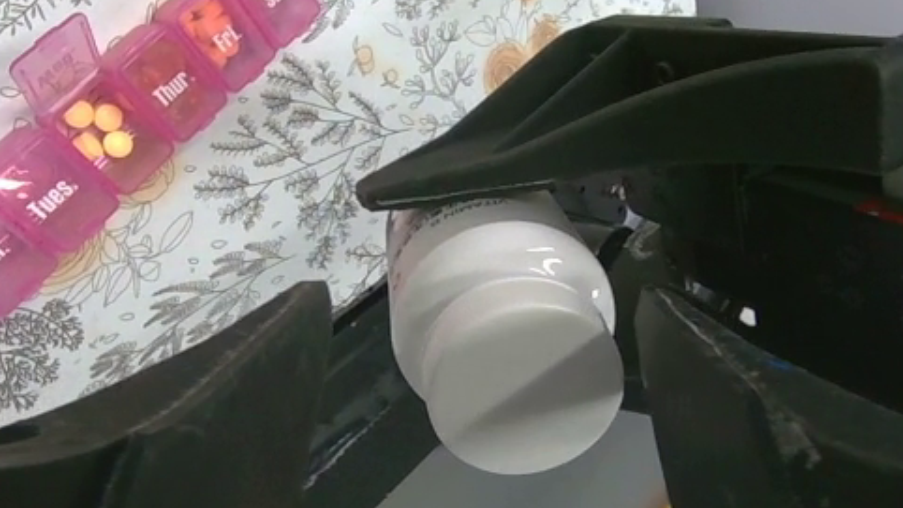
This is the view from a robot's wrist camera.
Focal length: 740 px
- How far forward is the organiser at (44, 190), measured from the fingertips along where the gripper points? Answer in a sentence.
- That'd be 0.081 m.
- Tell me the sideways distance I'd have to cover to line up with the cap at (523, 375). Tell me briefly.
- Around 0.008 m to the right.
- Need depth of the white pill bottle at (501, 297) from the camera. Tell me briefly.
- Maybe 0.138 m.
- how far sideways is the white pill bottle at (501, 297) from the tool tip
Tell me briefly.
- 0.004 m to the right, approximately.
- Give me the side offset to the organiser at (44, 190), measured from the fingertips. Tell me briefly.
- Estimate: 0.149 m to the left.
